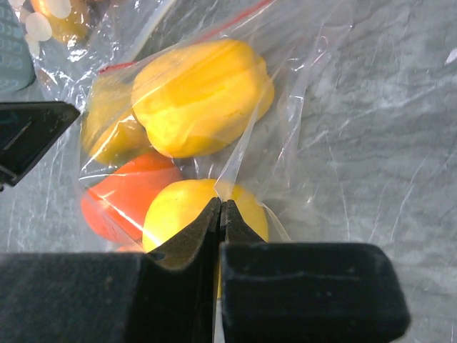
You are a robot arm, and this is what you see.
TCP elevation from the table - 6.3 cm.
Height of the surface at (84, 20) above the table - 2.5 cm.
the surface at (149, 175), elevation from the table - 4.9 cm.
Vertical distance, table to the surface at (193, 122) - 4.9 cm.
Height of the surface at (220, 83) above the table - 4.1 cm.
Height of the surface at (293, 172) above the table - 0.0 cm.
